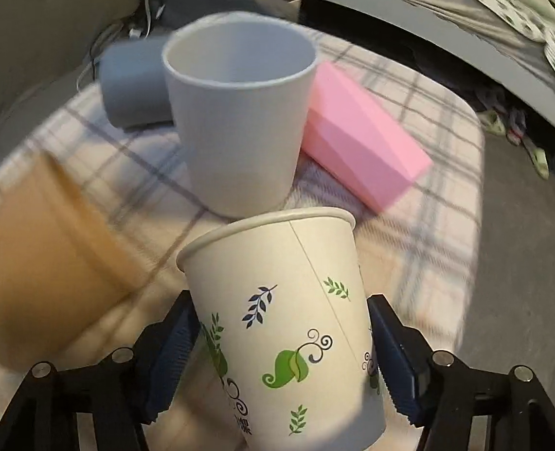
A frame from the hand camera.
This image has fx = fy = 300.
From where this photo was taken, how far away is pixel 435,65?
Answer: approx. 1.270 m
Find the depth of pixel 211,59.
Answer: approx. 0.138 m
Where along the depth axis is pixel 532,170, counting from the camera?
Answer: approx. 1.031 m
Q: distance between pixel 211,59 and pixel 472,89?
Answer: approx. 1.656 m
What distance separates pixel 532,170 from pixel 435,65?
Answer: approx. 0.741 m
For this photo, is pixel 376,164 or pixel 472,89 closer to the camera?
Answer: pixel 376,164
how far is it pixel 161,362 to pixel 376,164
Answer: approx. 0.147 m
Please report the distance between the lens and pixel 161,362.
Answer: approx. 0.074 m
